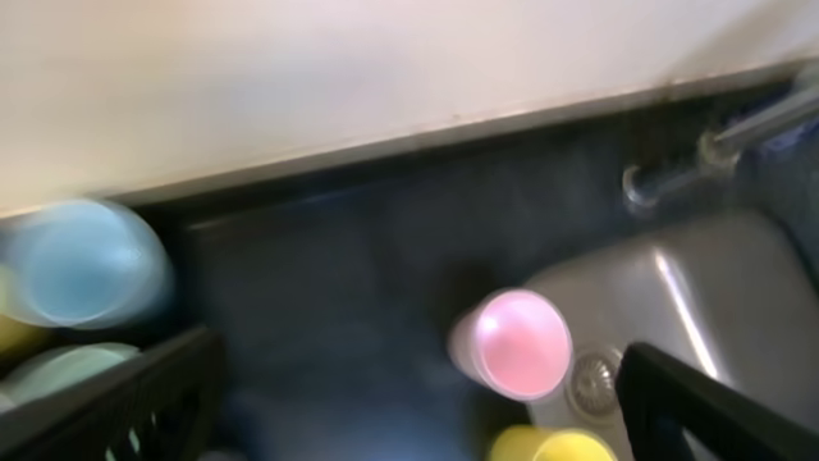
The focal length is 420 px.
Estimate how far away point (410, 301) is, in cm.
35.8
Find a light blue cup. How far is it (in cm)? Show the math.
Pixel: (86, 254)
Endpoints: (88, 328), (90, 201)
Apparent size = √((90 - 88)² + (328 - 201)²) = 127 px
Actual size ≈ 7.7 cm
Distance = focal length × actual size / apparent size = 420 × 7.7 / 127 = 25.5 cm
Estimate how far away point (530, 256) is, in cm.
40.3
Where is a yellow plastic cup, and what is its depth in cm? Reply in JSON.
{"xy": [550, 439], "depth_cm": 29.0}
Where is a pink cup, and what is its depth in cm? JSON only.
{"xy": [509, 338], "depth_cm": 31.4}
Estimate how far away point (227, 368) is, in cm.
30.6
